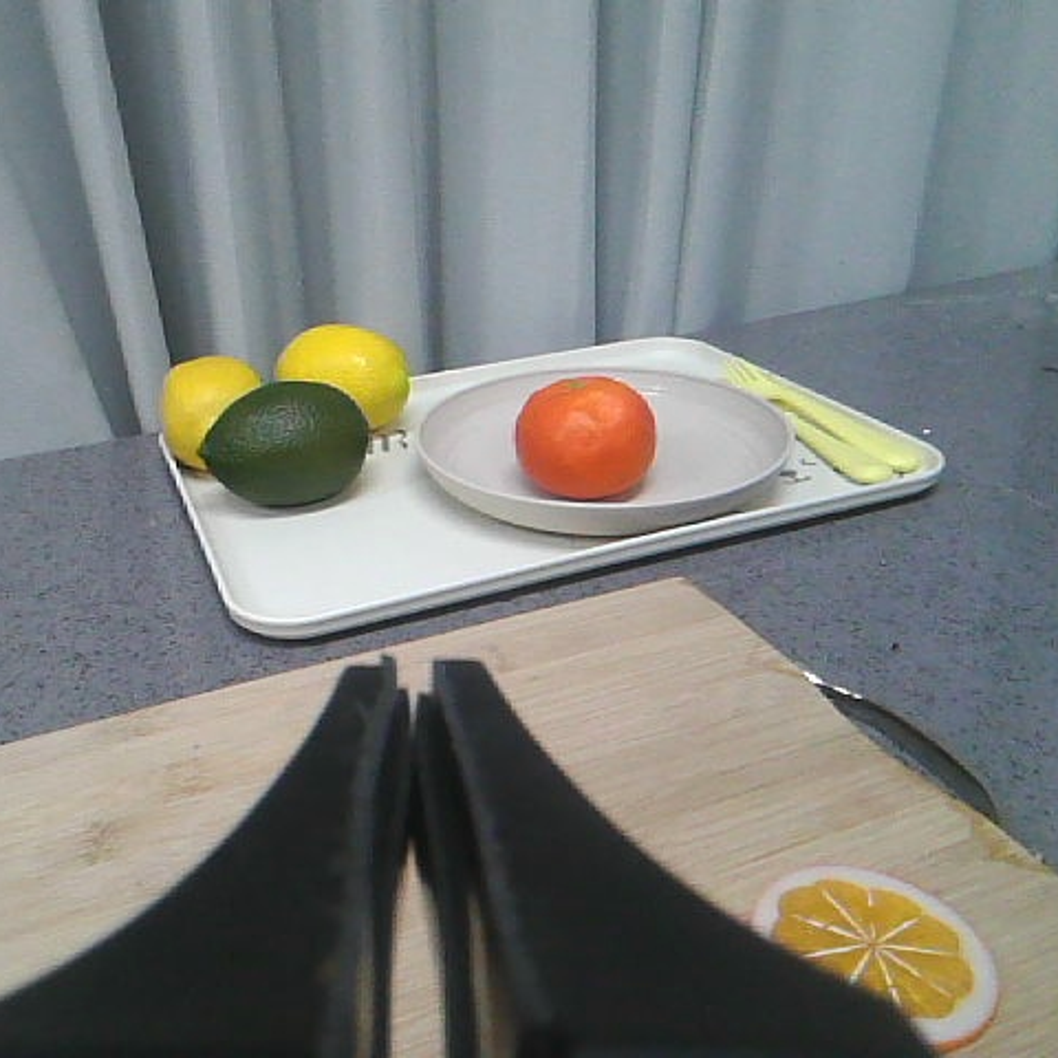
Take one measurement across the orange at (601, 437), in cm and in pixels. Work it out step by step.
Actual size ≈ 6.7 cm
Endpoints: (516, 437), (655, 437)
Size in the image = 655 - 516 = 139 px
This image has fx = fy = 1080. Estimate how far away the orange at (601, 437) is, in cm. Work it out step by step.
Distance = focal length · actual size / size in the image = 1080 · 6.7 / 139 = 52.1 cm
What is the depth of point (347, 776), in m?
0.086
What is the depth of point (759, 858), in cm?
31.5
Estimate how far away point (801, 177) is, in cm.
79.6
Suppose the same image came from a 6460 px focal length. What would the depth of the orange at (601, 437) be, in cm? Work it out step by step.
Distance = focal length · actual size / size in the image = 6460 · 6.7 / 139 = 311.4 cm
